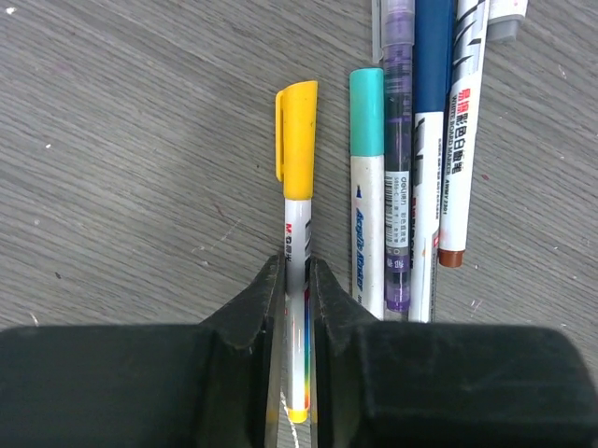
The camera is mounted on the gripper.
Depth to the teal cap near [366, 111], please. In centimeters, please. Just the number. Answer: 13.0
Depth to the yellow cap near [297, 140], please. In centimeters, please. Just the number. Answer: 12.8
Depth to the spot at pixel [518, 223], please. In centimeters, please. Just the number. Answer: 15.3
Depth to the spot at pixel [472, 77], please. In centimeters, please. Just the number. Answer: 12.9
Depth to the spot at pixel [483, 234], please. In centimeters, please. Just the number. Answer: 15.3
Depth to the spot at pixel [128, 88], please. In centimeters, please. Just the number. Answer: 13.2
